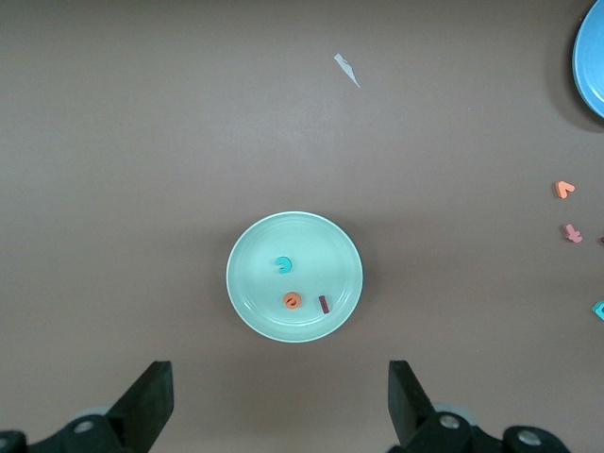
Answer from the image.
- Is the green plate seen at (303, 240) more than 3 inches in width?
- Yes
